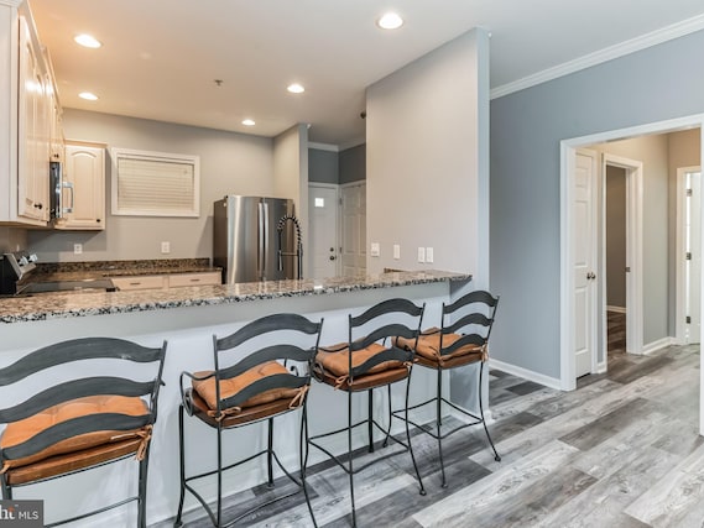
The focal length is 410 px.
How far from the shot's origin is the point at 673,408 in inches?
125

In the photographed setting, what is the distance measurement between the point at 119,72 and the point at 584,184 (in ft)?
14.1

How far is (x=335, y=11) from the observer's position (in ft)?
8.53

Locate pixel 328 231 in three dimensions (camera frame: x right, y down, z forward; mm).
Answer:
(-364, -498, 6334)

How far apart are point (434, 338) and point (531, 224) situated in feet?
6.24

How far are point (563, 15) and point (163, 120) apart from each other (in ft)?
14.2

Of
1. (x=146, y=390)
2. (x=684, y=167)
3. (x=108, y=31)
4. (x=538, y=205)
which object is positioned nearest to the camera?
(x=146, y=390)

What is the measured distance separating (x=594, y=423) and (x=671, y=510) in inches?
36.8

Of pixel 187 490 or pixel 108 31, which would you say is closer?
pixel 187 490

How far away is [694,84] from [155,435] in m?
3.86

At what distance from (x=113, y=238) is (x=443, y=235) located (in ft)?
12.7

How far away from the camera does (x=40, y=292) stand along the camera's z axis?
10.0ft

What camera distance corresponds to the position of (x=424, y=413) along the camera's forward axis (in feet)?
9.76

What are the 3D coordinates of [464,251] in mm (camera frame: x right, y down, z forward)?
(817, -90, 2967)

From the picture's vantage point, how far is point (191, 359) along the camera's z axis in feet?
6.57

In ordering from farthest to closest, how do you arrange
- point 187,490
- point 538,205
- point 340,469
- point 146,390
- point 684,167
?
point 684,167, point 538,205, point 340,469, point 187,490, point 146,390

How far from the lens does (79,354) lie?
131 cm

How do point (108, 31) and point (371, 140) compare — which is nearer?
point (108, 31)

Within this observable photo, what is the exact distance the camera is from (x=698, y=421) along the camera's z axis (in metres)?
2.95

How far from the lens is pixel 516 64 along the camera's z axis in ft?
11.2

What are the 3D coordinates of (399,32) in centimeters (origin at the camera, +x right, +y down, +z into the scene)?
(33, -162, 287)

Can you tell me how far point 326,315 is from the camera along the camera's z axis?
2427 millimetres

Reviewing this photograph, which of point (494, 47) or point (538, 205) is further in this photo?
point (538, 205)
